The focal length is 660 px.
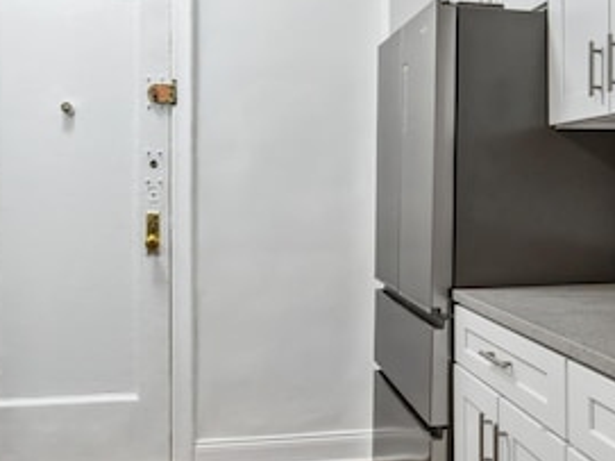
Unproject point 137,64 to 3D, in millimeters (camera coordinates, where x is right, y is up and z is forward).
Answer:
(-700, 688, 2708)

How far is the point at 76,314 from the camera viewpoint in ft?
8.99

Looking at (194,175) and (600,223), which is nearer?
(600,223)

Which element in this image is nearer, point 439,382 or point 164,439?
point 439,382

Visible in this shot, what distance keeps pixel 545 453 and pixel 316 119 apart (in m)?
1.74

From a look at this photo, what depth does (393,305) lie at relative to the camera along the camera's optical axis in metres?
2.32

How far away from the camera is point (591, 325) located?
143cm

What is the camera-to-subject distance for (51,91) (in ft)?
8.76

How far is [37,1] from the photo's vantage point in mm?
2632

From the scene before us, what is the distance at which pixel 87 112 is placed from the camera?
106 inches

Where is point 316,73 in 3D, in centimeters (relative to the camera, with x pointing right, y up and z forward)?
(4, 68, 279)

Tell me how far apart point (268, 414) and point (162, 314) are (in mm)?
617

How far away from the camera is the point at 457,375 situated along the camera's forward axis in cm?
192

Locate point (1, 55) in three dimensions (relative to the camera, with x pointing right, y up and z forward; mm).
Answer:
(-1216, 700, 2625)

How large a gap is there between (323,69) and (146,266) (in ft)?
3.66

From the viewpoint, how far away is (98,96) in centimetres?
270

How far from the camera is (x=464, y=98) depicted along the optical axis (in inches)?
74.2

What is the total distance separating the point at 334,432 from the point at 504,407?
139 cm

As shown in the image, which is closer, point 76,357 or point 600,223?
point 600,223

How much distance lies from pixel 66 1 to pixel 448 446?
7.22 ft

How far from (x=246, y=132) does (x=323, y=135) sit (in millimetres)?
331
